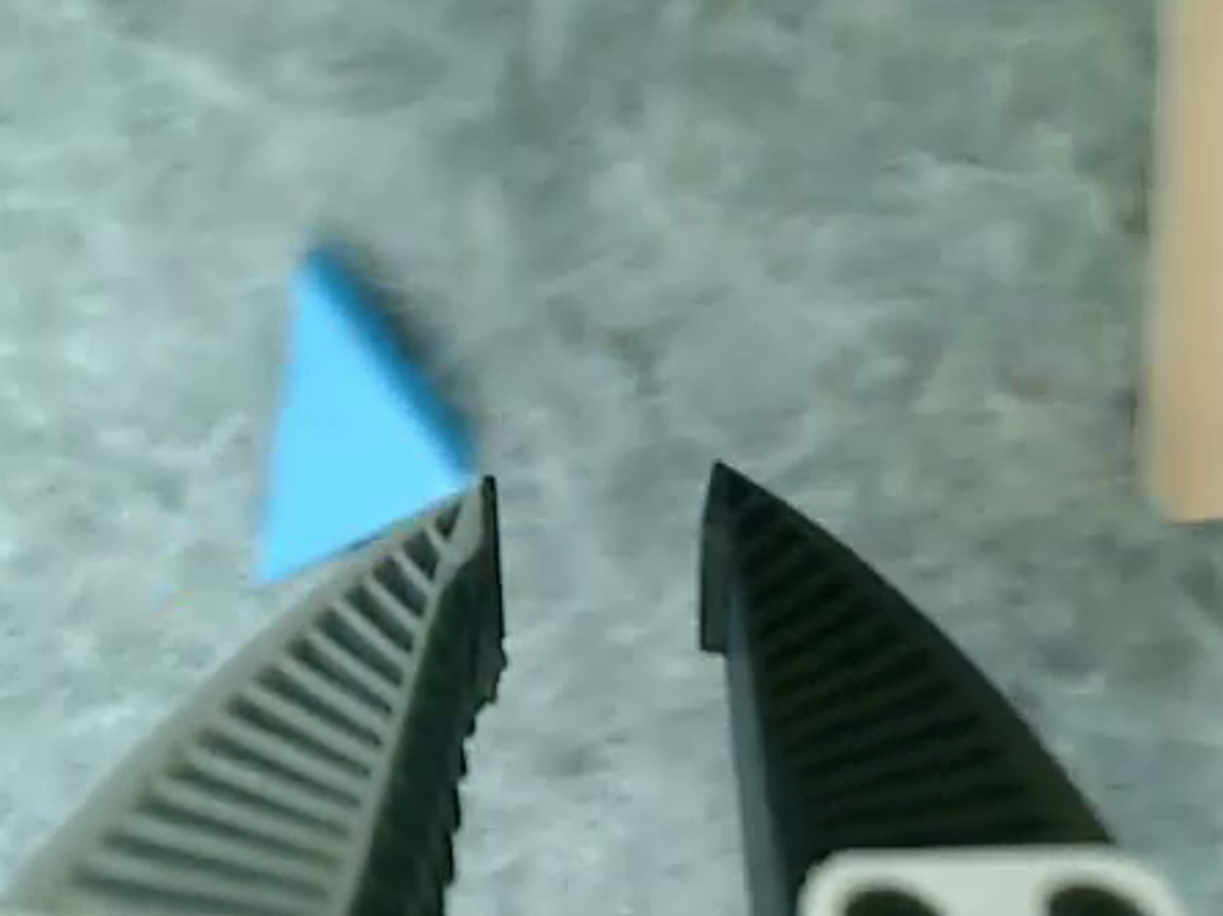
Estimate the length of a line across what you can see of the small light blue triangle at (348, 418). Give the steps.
Actual size ≈ 2.5 cm
Edges: (275, 410), (474, 433)
Size in the image = √((474 − 275)² + (433 − 410)²) = 200 px
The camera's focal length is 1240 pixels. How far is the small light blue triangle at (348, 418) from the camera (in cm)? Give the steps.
Distance = focal length × actual size / size in the image = 1240 × 2.5 / 200 = 15.5 cm
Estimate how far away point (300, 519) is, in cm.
16.3
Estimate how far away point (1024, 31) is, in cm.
13.7
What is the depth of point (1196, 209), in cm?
14.3
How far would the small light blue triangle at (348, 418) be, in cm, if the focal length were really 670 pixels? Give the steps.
Distance = focal length × actual size / size in the image = 670 × 2.5 / 200 = 8.4 cm
